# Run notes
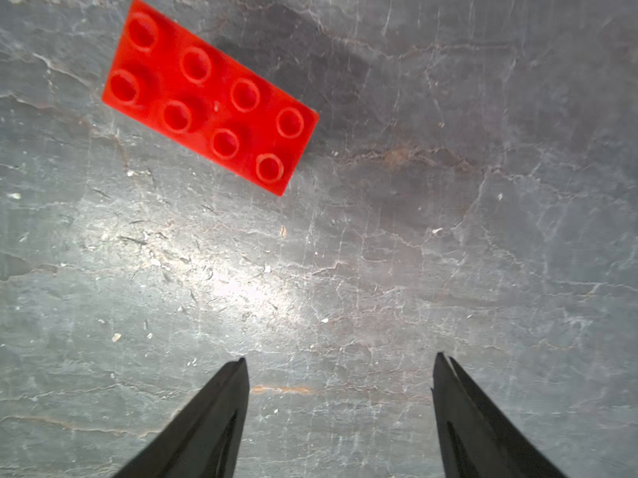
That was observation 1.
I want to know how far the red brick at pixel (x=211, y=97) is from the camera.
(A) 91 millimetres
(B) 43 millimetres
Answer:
(A) 91 millimetres
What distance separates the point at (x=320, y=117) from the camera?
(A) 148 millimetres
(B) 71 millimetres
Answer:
(A) 148 millimetres
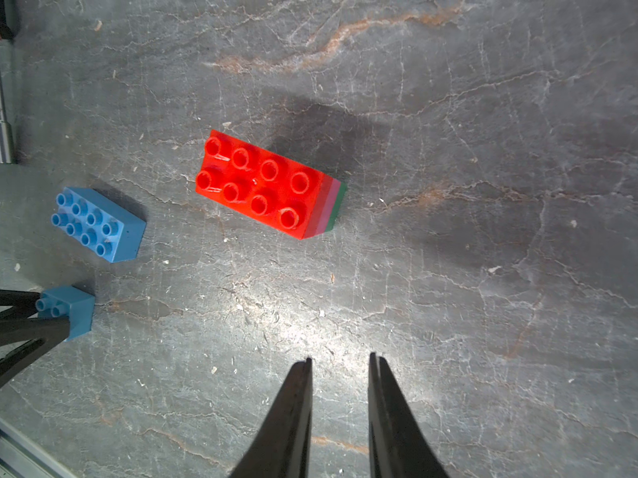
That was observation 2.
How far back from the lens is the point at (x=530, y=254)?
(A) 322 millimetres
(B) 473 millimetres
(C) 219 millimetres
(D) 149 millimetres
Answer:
(D) 149 millimetres
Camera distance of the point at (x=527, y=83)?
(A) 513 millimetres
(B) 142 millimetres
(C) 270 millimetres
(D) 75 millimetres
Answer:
(B) 142 millimetres
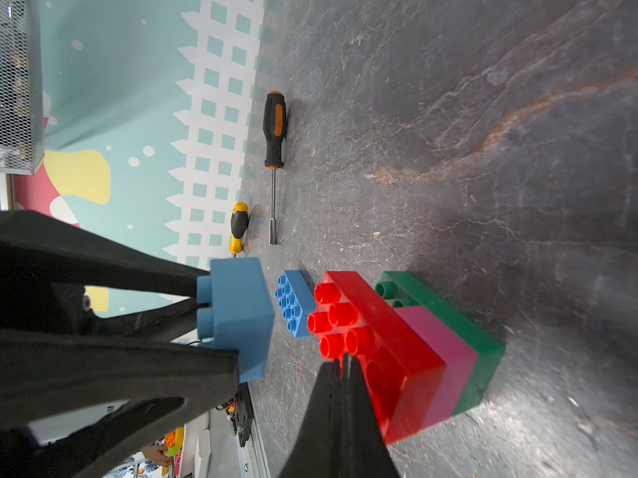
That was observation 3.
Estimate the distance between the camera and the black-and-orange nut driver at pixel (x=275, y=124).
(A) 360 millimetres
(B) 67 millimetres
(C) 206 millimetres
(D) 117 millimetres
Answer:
(A) 360 millimetres
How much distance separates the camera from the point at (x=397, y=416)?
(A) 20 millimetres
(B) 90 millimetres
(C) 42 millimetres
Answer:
(B) 90 millimetres
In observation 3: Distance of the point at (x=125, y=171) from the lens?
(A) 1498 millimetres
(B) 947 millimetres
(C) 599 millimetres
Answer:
(C) 599 millimetres
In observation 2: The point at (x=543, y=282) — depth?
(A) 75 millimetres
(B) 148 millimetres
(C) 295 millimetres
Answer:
(B) 148 millimetres
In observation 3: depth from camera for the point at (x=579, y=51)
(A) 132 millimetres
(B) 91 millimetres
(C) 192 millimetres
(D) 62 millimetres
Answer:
(B) 91 millimetres
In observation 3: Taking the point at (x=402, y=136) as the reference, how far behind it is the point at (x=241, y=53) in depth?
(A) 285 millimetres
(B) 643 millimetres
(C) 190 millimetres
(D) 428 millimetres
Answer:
(D) 428 millimetres
